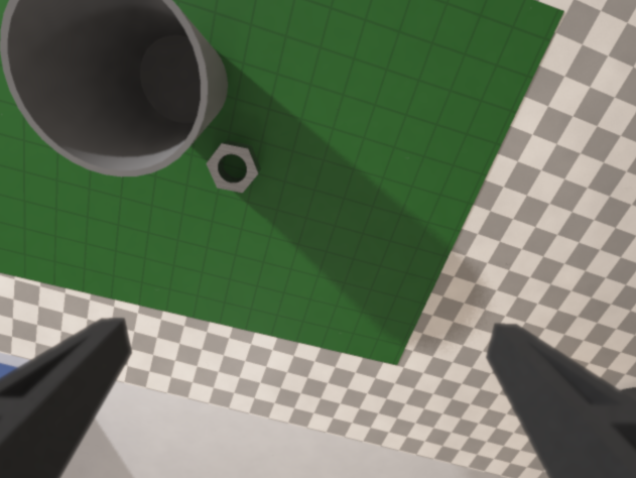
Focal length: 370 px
- farther from viewpoint the cup seen at (111, 79) vs the nut seen at (222, 173): The nut.
- greater camera distance (point (154, 311), point (179, 40)): Point (154, 311).
- closer one (point (433, 408), point (151, 394)): Point (433, 408).
- Euclidean distance the cup seen at (111, 79) to the nut seen at (222, 173): 8.7cm.
- which nearer point (354, 240) vs point (119, 415): Point (354, 240).
